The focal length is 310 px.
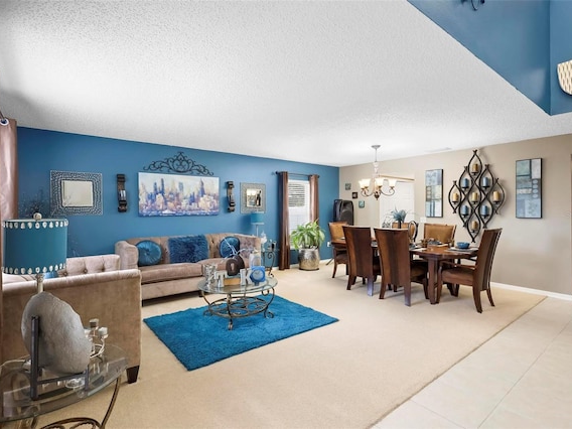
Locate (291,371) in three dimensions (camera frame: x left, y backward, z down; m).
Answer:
(-0.04, -2.44, 1.22)

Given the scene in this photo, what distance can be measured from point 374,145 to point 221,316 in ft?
11.7

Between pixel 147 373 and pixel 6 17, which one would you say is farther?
pixel 147 373

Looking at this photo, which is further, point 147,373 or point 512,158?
point 512,158

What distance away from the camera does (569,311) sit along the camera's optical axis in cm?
394

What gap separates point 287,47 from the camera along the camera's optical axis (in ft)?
6.90

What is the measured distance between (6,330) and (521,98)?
4.53 m

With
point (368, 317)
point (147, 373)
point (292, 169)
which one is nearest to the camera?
point (147, 373)

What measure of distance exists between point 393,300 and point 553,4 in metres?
4.11

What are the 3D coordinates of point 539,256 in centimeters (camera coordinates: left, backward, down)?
(-380, -477, 63)

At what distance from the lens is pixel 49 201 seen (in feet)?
13.6

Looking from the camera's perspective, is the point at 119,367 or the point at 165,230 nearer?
the point at 119,367

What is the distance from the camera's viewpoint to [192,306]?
404 centimetres

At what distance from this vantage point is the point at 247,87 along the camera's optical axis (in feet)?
9.04

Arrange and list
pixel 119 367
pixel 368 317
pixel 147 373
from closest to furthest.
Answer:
pixel 119 367, pixel 147 373, pixel 368 317

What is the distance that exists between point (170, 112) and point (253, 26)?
6.29ft

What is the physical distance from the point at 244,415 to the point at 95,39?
2542 mm

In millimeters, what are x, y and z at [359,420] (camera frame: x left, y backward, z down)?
(-435, -1877, 1234)

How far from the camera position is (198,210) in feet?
17.9

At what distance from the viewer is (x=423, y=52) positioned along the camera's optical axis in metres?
2.19

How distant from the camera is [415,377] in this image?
7.72 feet

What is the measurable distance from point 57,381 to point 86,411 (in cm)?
80

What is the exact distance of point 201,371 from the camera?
2436 mm
